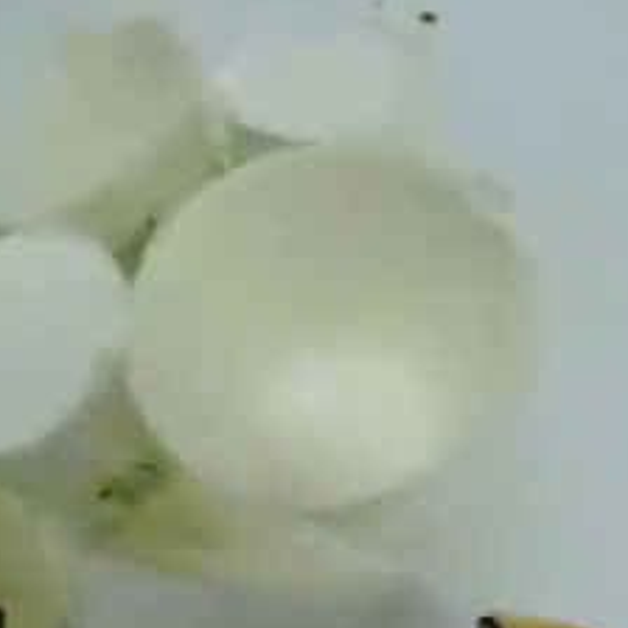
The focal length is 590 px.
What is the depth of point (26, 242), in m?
0.122
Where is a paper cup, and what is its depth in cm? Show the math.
Pixel: (323, 332)
Edge pixels: (130, 328), (517, 328)
Size in pixels = 517 - 130 = 387 px
Real size ≈ 7.0 cm
Distance from the camera = focal length · real size / size in pixels = 590 · 7.0 / 387 = 10.7 cm
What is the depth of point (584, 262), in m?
0.177
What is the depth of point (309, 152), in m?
0.116
